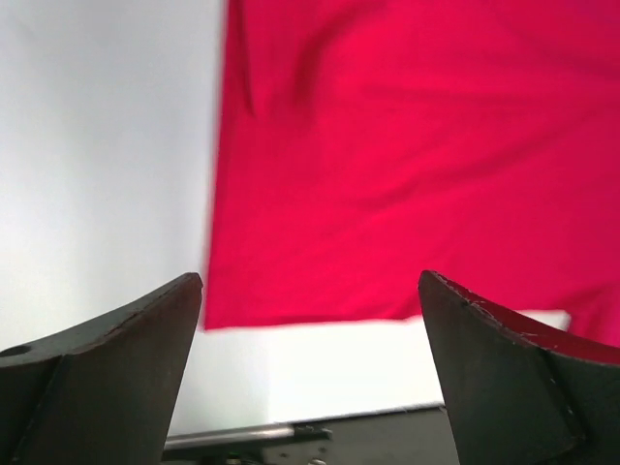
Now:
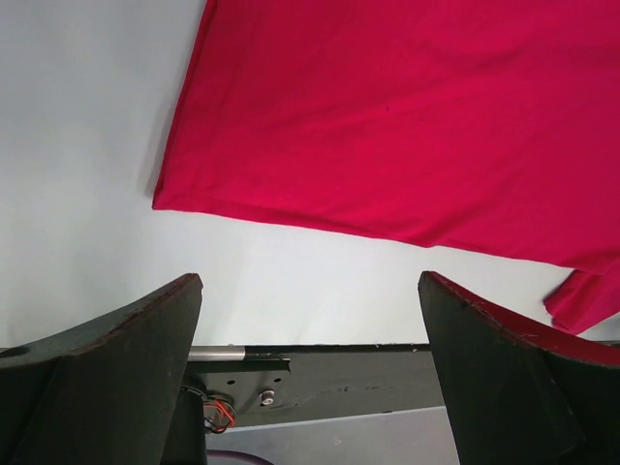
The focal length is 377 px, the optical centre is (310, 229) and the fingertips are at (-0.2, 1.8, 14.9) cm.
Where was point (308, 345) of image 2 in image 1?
[341, 417]
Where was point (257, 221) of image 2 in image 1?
[273, 326]
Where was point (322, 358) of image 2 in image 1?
[359, 428]
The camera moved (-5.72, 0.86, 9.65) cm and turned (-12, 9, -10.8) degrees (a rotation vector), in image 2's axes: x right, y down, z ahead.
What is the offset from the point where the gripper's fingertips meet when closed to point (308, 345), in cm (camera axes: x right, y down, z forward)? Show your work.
Same point in image 1: (341, 417)
Lens distortion: small
Corrected for the turn = (341, 417) rotated by (12, -9, 10.8) degrees = (255, 324)
Parallax in x = 255 - 308 = -53 px
Pixels from centre = 255 - 310 = -55 px
Depth = (focal length * move right - pixels from centre * move ahead) / parallax = (377 * (-5.72) - (-55) * 9.65) / (-53) = (-2156.44 - (-530.75)) / (-53) = -1625.69 / (-53) = 30.7 cm
Right of the camera = (x - centre x) * depth / focal length = (308 - 310) * 30.7 / 377 = -0.2 cm
Down from the camera = (y - centre y) * depth / focal length = (345 - 229) * 30.7 / 377 = 9.4 cm
From the fingertips = (right, down, depth) - fingertips = (-0.2, 9.4, 30.7) - (-0.2, 1.8, 14.9) = (0.0, 7.6, 15.8) cm
Would the fingertips close on that exact spot? no
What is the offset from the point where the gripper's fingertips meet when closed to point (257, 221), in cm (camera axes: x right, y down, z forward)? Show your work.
Same point in image 1: (273, 326)
Lens distortion: small
Corrected for the turn = (273, 326) rotated by (12, -9, 10.8) degrees = (204, 233)
Parallax in x = 204 - 257 = -53 px
Pixels from centre = 204 - 310 = -106 px
Depth = (focal length * move right - pixels from centre * move ahead) / parallax = (377 * (-5.72) - (-106) * 9.65) / (-53) = (-2156.44 - (-1022.9)) / (-53) = -1133.54 / (-53) = 21.4 cm
Right of the camera = (x - centre x) * depth / focal length = (257 - 310) * 21.4 / 377 = -3.0 cm
Down from the camera = (y - centre y) * depth / focal length = (221 - 229) * 21.4 / 377 = -0.5 cm
From the fingertips = (right, down, depth) - fingertips = (-3.0, -0.5, 21.4) - (-0.2, 1.8, 14.9) = (-2.8, -2.3, 6.5) cm
Would the fingertips close on that exact spot? no
